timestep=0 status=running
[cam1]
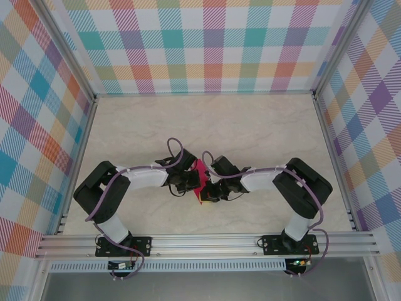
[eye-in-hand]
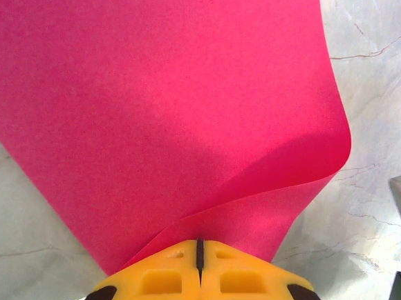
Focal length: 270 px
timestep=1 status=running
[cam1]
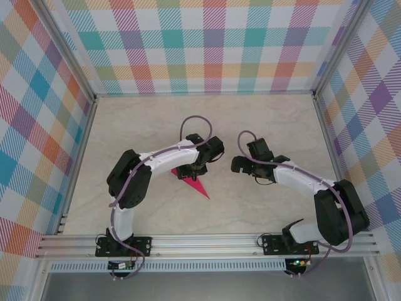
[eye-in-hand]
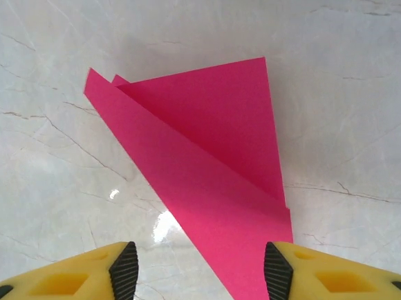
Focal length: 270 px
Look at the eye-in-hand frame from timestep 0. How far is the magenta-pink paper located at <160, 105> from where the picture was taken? It's about 7.0 cm away.
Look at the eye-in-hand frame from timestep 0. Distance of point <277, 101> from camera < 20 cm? yes
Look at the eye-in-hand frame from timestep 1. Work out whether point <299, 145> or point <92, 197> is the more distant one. That would be point <92, 197>.
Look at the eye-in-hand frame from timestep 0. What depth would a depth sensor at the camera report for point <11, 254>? 6.4 cm from the camera.
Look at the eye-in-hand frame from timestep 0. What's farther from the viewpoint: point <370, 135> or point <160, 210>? That's point <370, 135>.
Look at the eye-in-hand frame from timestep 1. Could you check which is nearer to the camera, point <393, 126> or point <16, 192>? It looks like point <393, 126> is nearer.
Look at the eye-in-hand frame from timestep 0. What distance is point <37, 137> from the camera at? Looks like 5.9 cm.
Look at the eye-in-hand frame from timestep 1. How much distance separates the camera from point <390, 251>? Maybe 13.1 cm.
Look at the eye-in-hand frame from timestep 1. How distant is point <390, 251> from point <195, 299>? I get 10.6 cm.
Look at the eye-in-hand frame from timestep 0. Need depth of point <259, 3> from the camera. It's 7.5 cm away.
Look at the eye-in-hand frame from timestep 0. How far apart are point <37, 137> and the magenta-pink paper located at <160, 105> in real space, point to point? The distance is about 2.9 cm.
